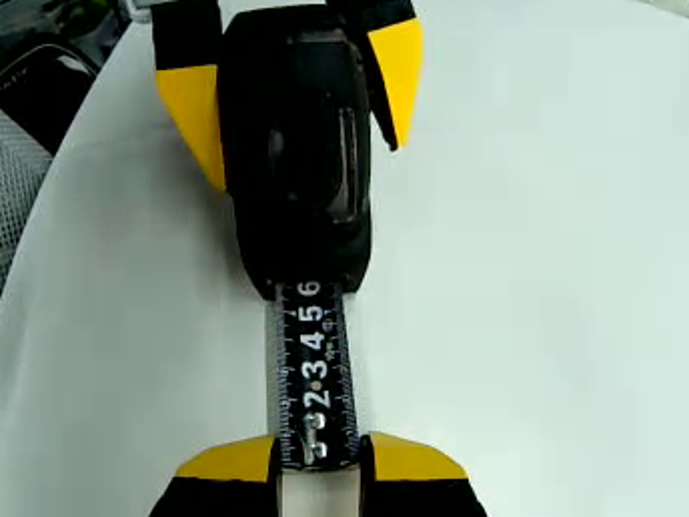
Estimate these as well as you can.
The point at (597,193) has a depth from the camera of 183 mm.
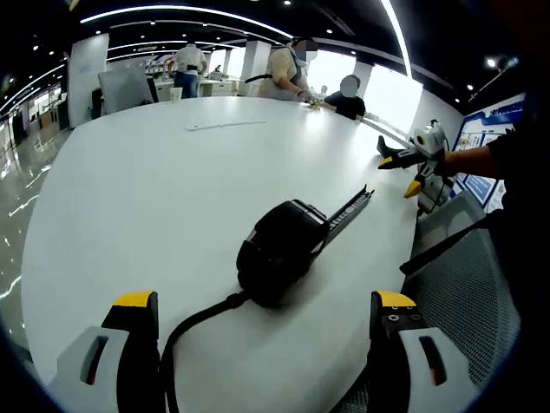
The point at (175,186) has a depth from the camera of 257 mm.
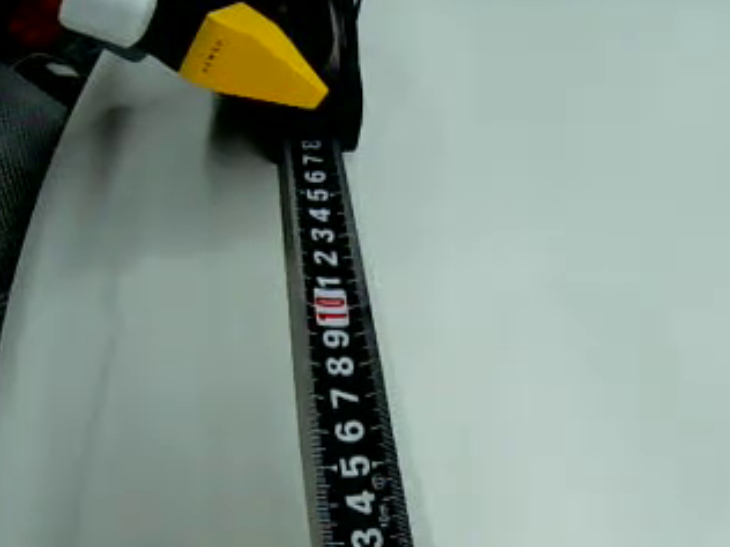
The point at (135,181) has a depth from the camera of 199 mm.
